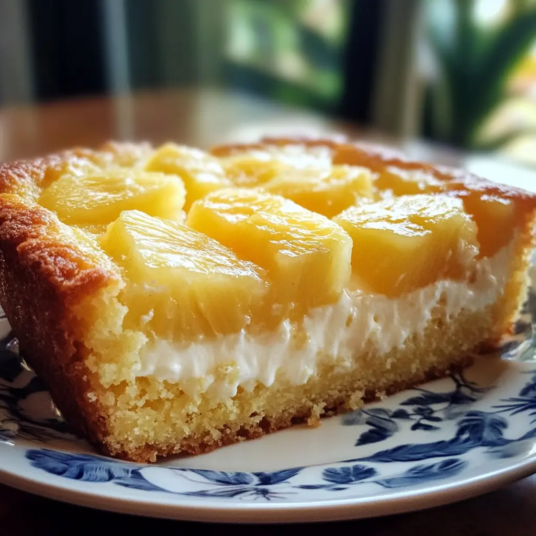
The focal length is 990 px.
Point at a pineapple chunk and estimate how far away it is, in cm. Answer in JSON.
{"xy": [182, 277], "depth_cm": 19.2}
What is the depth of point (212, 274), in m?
0.194
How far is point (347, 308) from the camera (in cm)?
21.3
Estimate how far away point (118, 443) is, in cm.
19.4
